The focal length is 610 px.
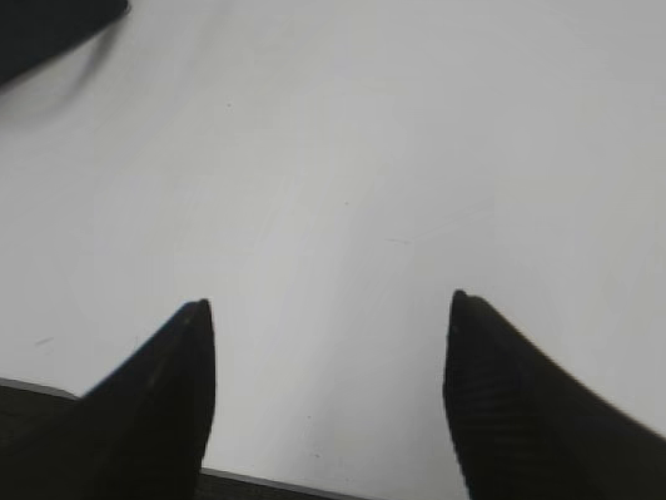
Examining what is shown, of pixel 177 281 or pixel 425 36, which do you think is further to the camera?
pixel 425 36

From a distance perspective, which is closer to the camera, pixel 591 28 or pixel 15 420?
pixel 15 420

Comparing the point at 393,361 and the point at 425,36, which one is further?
the point at 425,36

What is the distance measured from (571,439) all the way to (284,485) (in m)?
0.28

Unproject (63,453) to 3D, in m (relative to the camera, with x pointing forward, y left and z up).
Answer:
(0.073, 0.031, -0.023)

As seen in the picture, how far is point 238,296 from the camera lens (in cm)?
37.6

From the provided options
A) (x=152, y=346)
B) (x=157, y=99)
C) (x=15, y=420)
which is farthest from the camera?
(x=157, y=99)

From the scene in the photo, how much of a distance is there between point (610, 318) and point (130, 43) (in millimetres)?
404

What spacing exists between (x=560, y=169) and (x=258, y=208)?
0.21 metres

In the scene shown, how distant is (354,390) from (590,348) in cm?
14.1

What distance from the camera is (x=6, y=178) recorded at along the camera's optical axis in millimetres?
415

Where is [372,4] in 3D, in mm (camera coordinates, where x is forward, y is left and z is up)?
(520, -34, 212)

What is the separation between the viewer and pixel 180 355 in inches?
3.80

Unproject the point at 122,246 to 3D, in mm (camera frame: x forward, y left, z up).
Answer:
(392, 134, 3)

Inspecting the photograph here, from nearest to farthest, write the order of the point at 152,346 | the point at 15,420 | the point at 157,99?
1. the point at 152,346
2. the point at 15,420
3. the point at 157,99

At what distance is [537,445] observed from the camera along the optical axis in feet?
0.26

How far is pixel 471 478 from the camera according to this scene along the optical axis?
4.33 inches

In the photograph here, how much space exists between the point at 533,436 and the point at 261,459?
273mm

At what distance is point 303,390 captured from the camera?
34.9 cm

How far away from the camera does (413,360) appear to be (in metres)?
0.36

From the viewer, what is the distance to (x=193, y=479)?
108mm

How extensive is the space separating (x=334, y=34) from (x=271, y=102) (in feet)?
0.30

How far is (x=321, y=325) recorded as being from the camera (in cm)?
36.9
